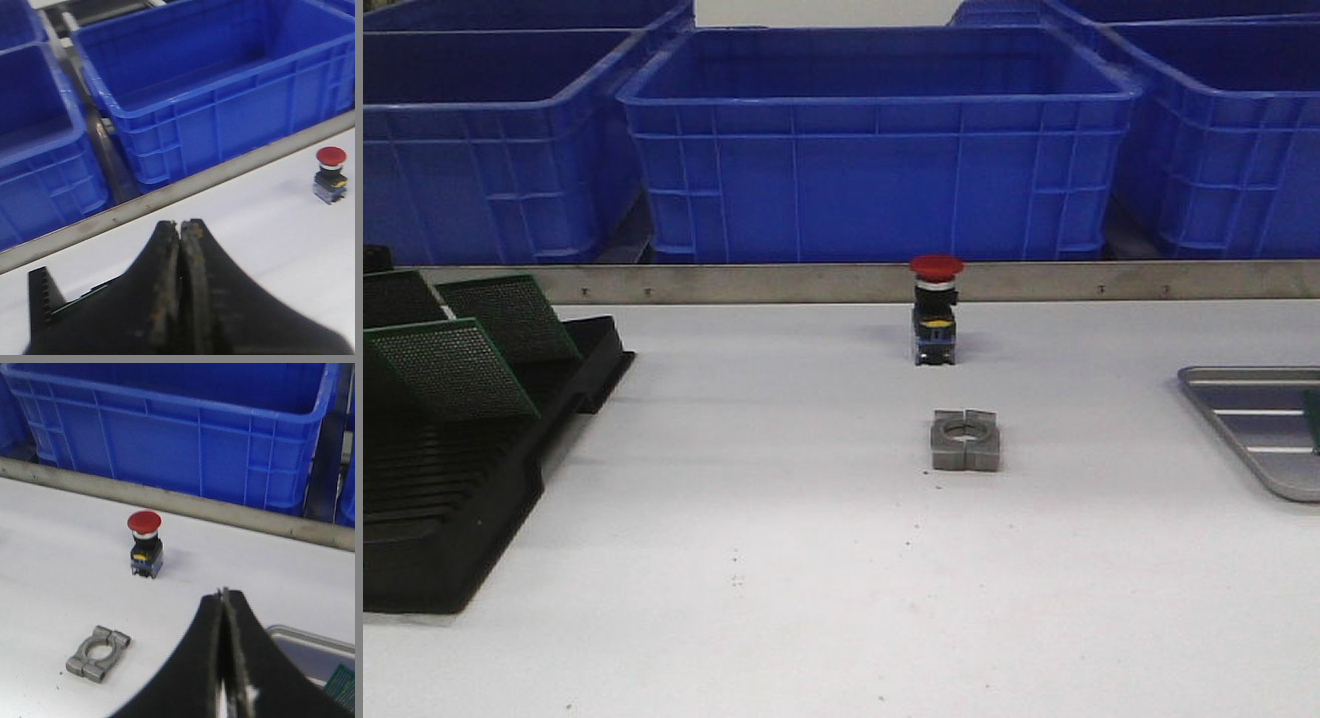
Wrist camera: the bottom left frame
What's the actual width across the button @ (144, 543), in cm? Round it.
3 centimeters.
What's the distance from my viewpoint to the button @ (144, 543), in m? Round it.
0.46 meters.
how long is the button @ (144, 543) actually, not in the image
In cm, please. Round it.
8 centimeters.
